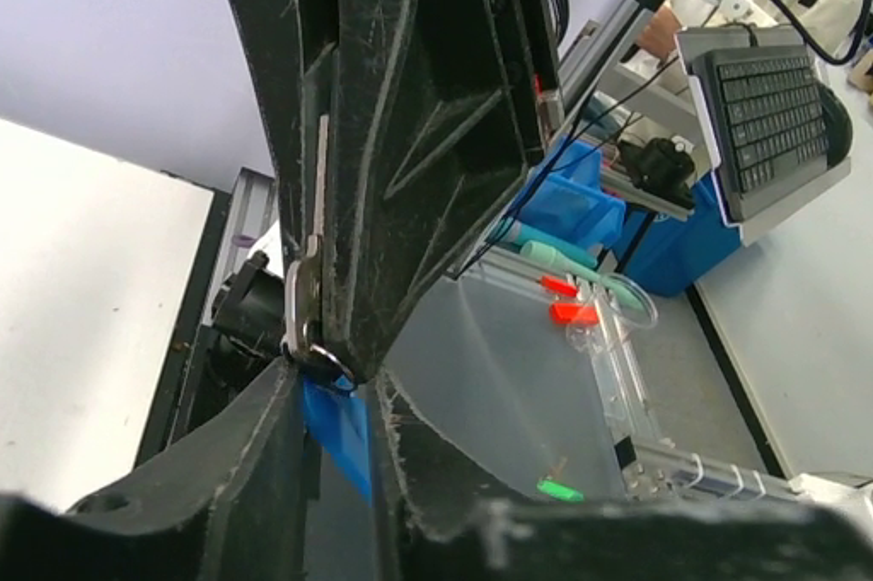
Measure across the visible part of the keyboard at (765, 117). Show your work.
Real size ~ 14.2 cm
Opposite edges: (748, 49), (784, 194)
Size in pixels = sqrt((784 - 748)**2 + (194 - 49)**2) = 149 px
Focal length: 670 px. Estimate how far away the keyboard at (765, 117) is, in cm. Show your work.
Depth = focal length * real size / size in pixels = 670 * 14.2 / 149 = 63.9 cm
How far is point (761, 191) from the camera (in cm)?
59.7
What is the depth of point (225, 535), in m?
0.062
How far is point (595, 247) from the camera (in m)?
1.116
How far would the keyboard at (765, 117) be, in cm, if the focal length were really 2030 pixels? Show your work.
Depth = focal length * real size / size in pixels = 2030 * 14.2 / 149 = 193.5 cm
